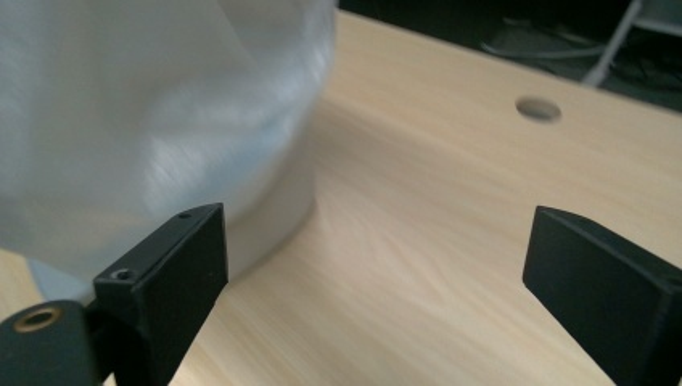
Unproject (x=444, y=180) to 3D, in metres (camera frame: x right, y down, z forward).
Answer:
(0.098, -0.011, 0.329)

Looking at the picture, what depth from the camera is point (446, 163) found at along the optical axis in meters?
0.346

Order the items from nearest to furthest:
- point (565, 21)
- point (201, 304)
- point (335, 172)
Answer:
point (201, 304)
point (335, 172)
point (565, 21)

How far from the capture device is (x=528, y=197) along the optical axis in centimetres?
31.3

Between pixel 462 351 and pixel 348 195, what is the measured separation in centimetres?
15.6

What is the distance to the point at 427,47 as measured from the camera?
50.5 centimetres

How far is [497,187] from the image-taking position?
32.2 cm

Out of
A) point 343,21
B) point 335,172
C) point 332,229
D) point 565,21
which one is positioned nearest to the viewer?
point 332,229

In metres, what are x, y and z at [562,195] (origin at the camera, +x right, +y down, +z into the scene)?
(0.199, 0.003, 0.312)

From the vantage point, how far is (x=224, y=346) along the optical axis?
23.6 centimetres

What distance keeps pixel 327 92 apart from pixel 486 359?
0.332 m

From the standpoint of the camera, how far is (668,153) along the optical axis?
13.53 inches

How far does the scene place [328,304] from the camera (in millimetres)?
253

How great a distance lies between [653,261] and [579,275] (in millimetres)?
14

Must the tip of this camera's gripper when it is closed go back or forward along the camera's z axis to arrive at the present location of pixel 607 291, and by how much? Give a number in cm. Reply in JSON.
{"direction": "back", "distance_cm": 4.4}

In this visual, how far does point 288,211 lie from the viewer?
276 mm

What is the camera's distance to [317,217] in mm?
306

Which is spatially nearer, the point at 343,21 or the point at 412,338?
the point at 412,338

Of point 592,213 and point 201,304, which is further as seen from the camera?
point 592,213

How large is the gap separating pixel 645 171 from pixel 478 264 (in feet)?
0.676

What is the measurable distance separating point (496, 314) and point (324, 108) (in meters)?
0.281

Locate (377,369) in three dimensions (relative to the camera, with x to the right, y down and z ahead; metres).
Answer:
(0.024, 0.113, 0.223)

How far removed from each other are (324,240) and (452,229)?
0.355ft

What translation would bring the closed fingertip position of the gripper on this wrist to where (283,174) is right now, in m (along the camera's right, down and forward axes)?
(-0.050, -0.020, 0.140)

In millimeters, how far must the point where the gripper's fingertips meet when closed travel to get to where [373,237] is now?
182

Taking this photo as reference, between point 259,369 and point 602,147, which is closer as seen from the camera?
point 259,369

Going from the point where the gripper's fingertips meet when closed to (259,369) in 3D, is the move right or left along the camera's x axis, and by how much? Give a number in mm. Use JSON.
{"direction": "left", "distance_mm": 61}
